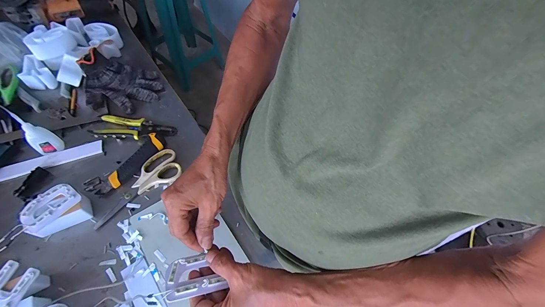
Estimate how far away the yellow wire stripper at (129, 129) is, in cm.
55.2
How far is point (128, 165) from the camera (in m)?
0.50
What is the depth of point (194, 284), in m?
0.32
